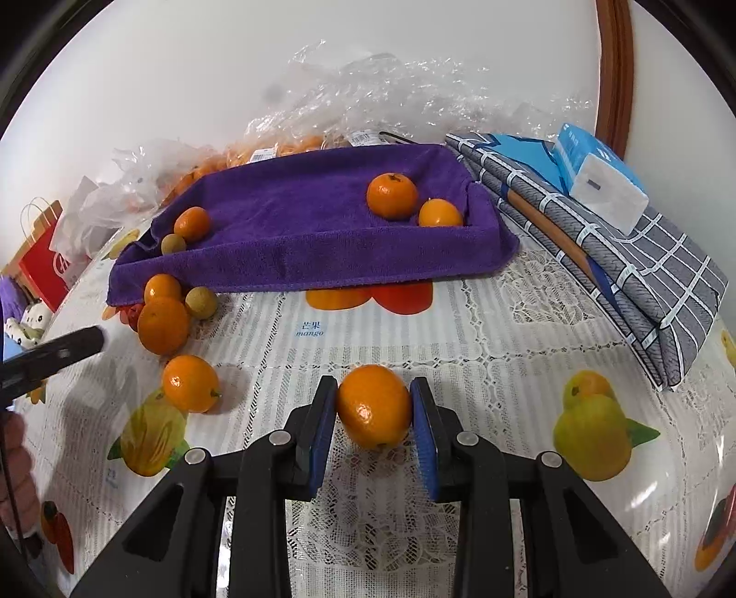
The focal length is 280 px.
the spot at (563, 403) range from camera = 11.7 centimetres
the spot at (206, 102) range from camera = 35.2 centimetres
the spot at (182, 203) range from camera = 27.1 centimetres
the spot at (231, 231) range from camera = 24.8 centimetres
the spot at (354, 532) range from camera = 8.7 centimetres
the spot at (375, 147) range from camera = 29.6 centimetres
